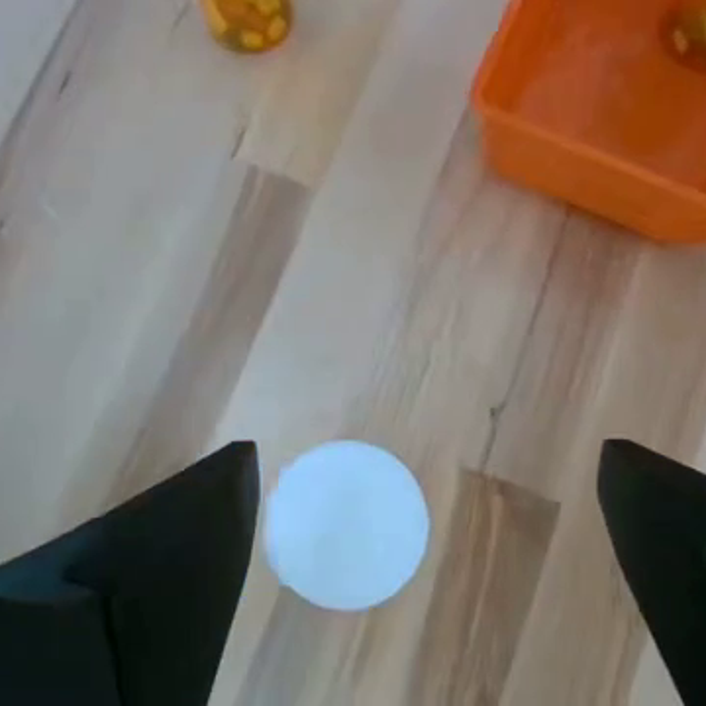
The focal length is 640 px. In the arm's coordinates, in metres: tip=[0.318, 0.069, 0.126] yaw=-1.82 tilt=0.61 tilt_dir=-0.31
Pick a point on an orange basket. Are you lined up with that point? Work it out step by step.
Orange basket: at (671, 146)
Where the gripper would land if lowered straight down: (406, 491)
Error right in the picture ≈ 0.118 m
Error up in the picture ≈ 0.145 m
Picture right, in the arm's axes = (cos(yaw), sin(yaw)) = (cos(-1.82), sin(-1.82)) = (-0.247, -0.969)
Picture up, in the arm's axes = (-sin(yaw), cos(yaw)) = (0.969, -0.247)
Move = error right · picture right + error up · picture up = 0.118 · (-0.247, -0.969) + 0.145 · (0.969, -0.247) = (0.111, -0.150) m
Target = tip + move = (0.318, 0.069) + (0.111, -0.150) = (0.429, -0.081) m
Distance to move = √(0.111² + (-0.150)²) = 0.187 m
Lined up (within 0.02 m)? 0.187 ≥ 0.02, so no
